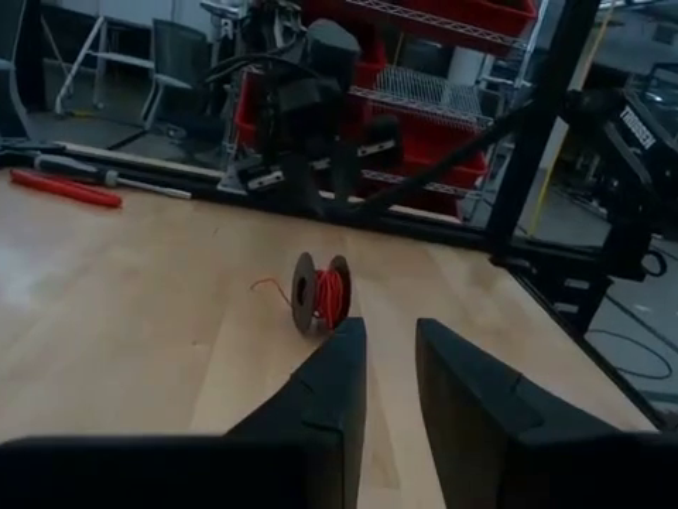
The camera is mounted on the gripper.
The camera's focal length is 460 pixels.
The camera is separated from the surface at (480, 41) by 1.84 meters.
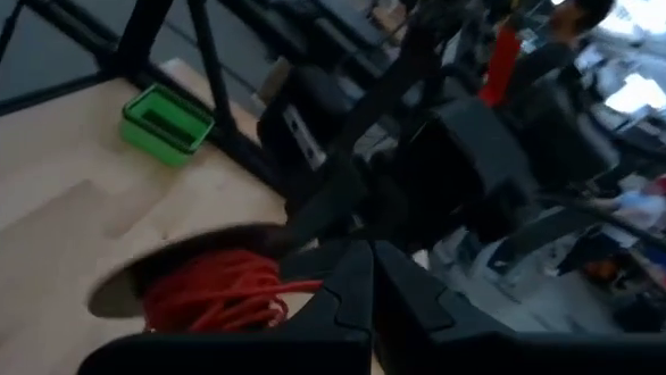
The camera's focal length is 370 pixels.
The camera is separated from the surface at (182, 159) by 0.57 meters.
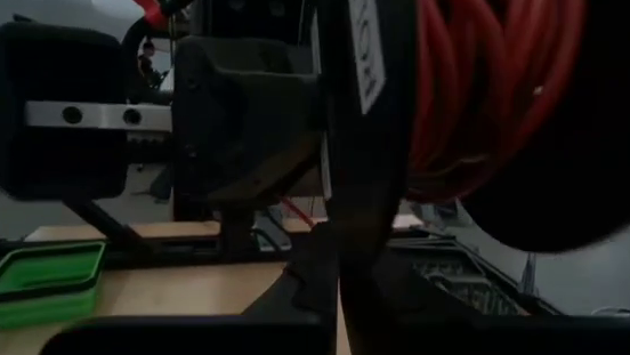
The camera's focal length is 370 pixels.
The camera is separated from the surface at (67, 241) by 0.58 meters.
